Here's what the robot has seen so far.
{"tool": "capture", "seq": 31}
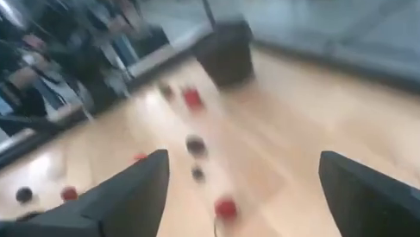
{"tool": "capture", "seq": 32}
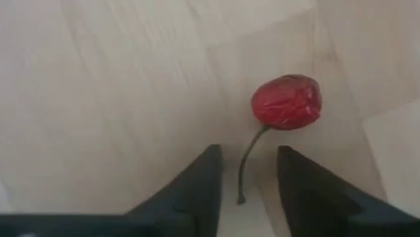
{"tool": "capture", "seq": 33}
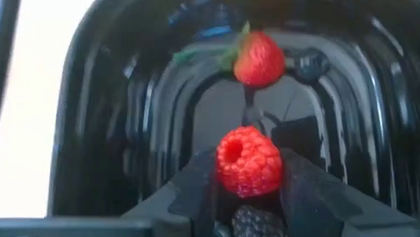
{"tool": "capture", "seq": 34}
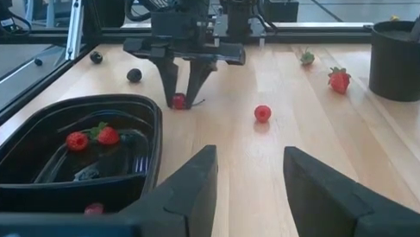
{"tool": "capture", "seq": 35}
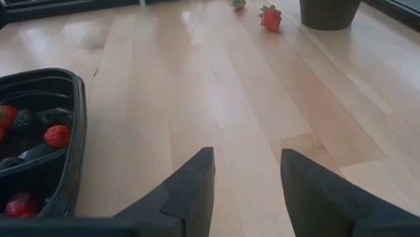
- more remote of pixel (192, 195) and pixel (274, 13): Pixel (274, 13)
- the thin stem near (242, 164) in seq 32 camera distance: 10.9 cm
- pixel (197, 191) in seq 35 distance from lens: 7.2 cm
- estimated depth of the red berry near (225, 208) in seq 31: 31.4 cm
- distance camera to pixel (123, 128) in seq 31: 59.2 cm
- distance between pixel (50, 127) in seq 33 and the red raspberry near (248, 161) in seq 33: 14.3 cm
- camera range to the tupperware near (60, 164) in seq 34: 32.3 cm
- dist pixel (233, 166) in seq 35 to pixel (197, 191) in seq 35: 18.0 cm
